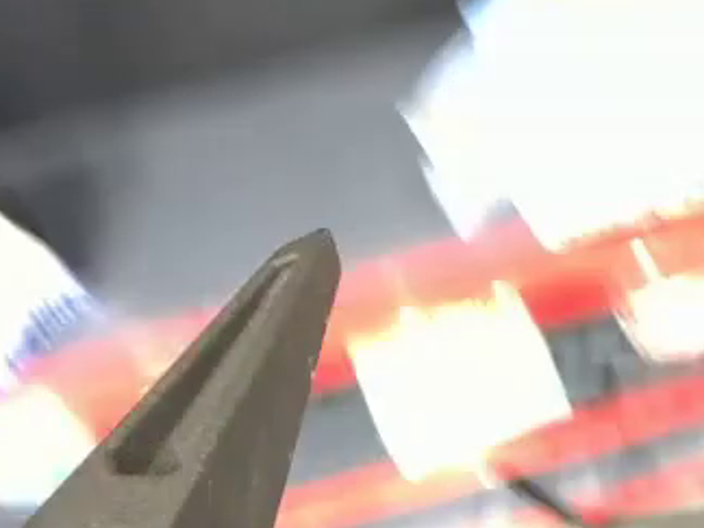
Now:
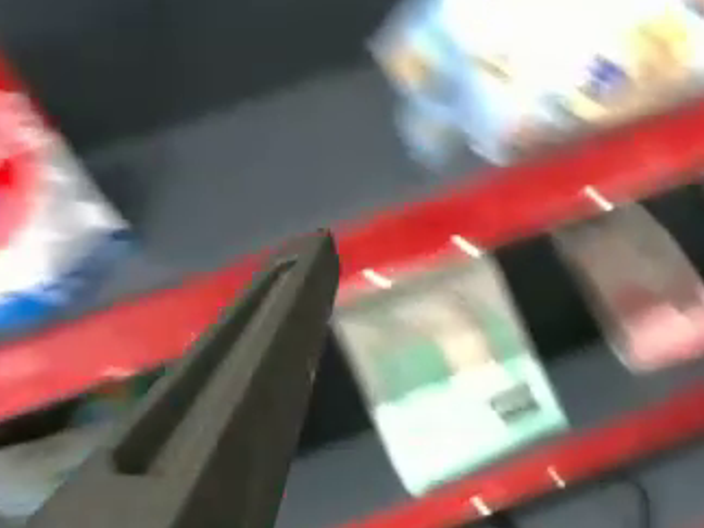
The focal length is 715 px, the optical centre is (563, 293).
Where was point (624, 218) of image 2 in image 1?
hidden
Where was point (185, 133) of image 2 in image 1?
[158, 131]
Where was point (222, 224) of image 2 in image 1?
[205, 276]
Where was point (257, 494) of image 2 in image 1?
on the gripper
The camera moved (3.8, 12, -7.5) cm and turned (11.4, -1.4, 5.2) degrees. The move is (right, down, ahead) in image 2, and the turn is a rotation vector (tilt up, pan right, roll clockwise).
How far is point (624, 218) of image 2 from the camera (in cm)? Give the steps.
Match in image 1: hidden, so can't triangulate
Estimated depth ≈ 85.5 cm
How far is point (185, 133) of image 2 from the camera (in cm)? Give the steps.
Match in image 1: (158, 131)
Lens distortion: small
With the camera's turn undone = (158, 131) rotated by (-11.4, 1.4, -5.2) degrees = (182, 312)
Disparity in y = 312 - 133 = 179 px
Pixels from centre = 312 - 293 = 19 px
Depth = (focal length * move down - pixels from centre * move ahead) / disparity = (715 * 12 - 19 * (-7.5)) / 179 = (8580 - (-142.5)) / 179 = 8722.5 / 179 = 48.7 cm
